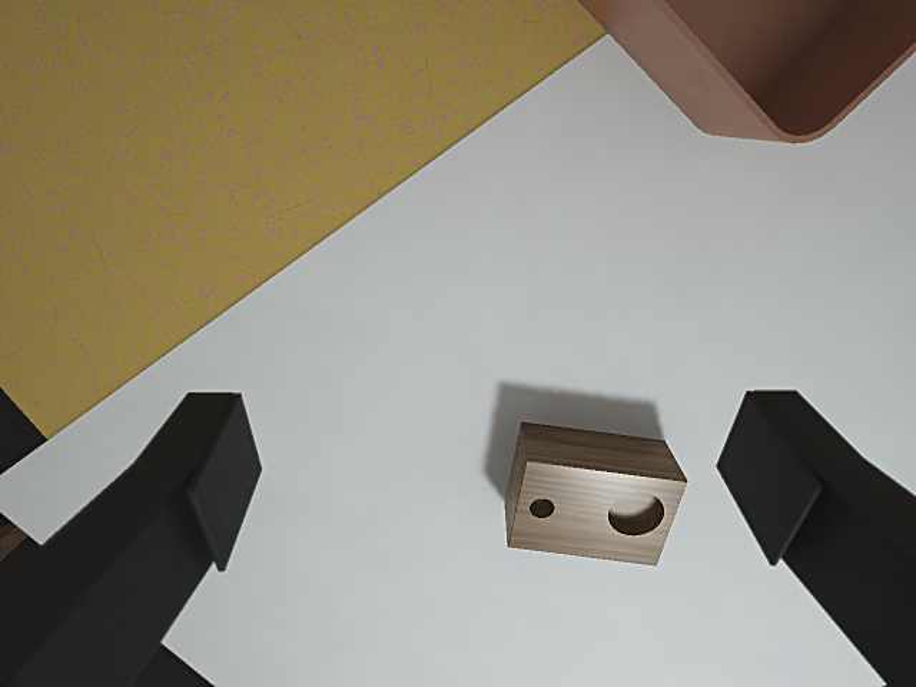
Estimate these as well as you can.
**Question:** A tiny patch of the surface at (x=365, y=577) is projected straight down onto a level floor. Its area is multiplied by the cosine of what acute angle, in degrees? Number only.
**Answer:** 0

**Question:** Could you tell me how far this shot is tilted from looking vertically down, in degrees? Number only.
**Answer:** 23

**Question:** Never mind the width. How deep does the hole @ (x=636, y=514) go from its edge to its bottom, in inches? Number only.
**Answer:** 0.3

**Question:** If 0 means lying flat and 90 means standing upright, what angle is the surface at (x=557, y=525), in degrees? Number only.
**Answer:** 0

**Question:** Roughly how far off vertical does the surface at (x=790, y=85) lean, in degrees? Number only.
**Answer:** 0

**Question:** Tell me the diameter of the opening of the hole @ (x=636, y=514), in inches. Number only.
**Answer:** 1.1

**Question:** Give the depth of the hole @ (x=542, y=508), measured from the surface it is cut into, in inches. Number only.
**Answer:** 0.3

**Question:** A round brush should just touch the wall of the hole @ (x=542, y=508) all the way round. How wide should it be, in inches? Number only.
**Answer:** 0.5

